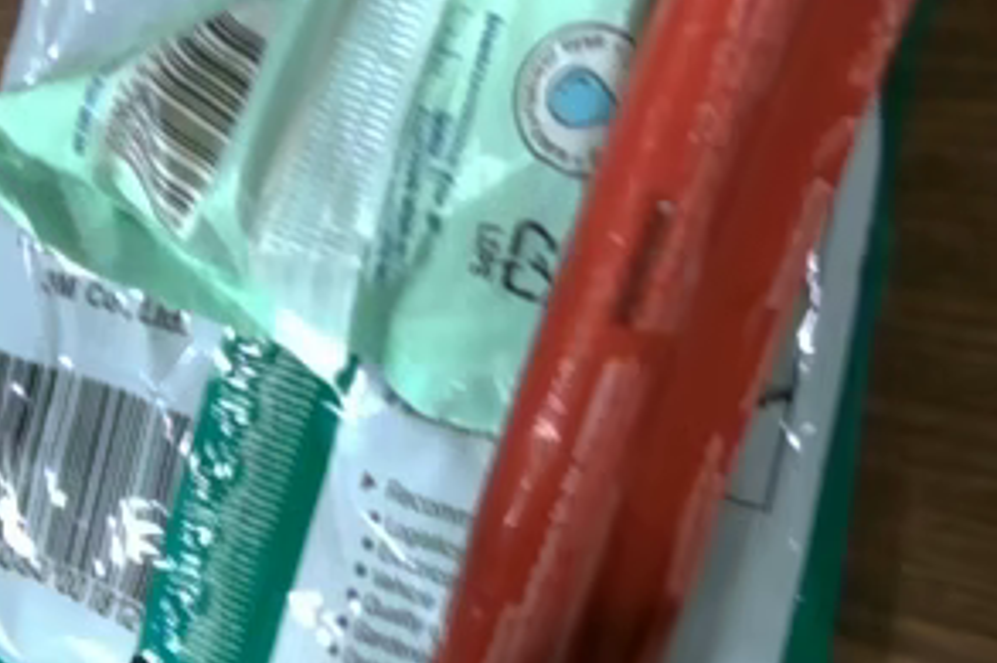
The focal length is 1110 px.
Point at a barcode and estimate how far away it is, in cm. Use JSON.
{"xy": [69, 443], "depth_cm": 15.6}
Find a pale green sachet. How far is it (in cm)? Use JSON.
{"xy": [311, 168], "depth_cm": 10.9}
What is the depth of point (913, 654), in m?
0.12
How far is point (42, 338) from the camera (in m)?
0.16
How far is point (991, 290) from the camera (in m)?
0.12
